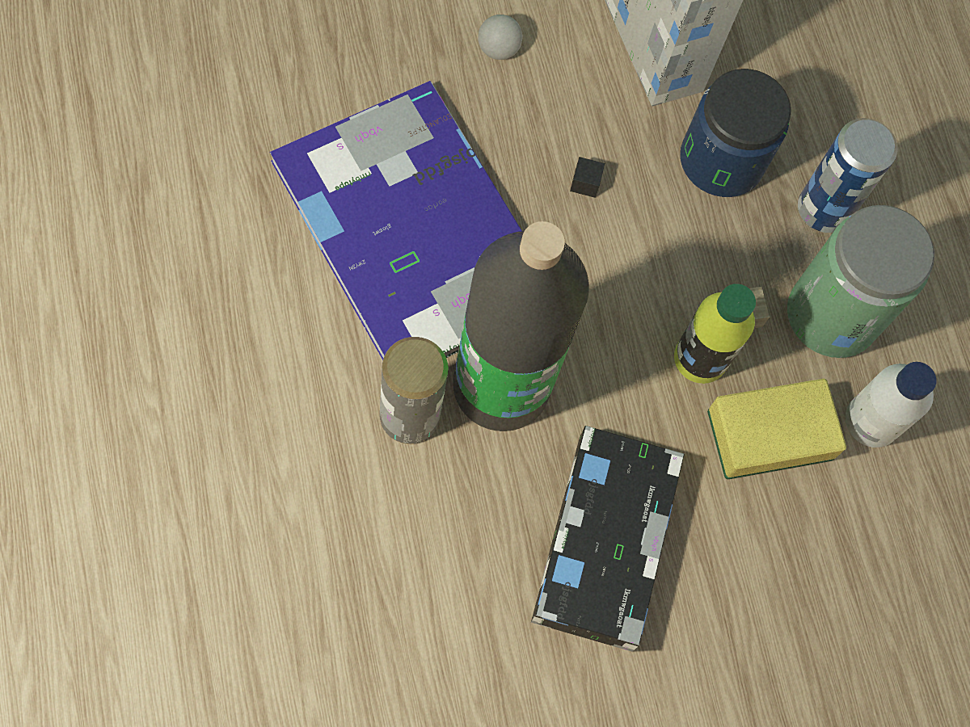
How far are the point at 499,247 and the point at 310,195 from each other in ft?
1.052

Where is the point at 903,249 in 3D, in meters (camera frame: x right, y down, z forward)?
(0.349, -0.095, 1.233)

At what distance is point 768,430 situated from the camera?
129.2 centimetres

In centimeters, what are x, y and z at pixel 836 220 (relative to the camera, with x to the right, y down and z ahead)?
(32.6, -13.3, 137.3)

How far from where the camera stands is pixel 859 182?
1301mm

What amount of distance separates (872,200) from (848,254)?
0.708 ft

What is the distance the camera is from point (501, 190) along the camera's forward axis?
4.563 feet

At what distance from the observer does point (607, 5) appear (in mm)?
1467

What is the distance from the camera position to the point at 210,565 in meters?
1.250

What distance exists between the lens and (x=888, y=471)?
1328mm

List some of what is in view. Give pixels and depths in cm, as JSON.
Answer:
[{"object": "jar", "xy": [861, 280], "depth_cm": 122.1}, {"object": "sponge", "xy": [776, 428], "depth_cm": 129.3}]

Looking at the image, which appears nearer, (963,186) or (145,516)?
(145,516)

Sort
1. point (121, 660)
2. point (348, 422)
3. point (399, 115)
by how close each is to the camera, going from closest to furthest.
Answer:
point (121, 660) → point (348, 422) → point (399, 115)

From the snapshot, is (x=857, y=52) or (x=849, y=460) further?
(x=857, y=52)

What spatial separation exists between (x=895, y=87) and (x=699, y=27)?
10.40 inches

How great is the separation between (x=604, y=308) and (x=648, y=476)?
17.4 centimetres

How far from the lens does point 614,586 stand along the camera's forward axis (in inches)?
48.64

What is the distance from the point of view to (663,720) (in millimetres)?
1237
